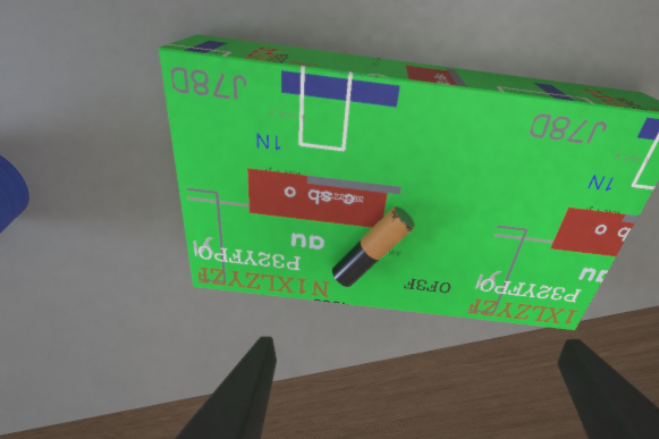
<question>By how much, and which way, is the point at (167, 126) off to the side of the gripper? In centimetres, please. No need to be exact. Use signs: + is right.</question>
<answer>-13</answer>
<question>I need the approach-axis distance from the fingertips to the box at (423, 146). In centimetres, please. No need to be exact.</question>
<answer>9</answer>
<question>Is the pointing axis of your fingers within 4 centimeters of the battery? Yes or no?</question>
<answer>yes</answer>
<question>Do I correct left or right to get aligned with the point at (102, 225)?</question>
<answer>left</answer>
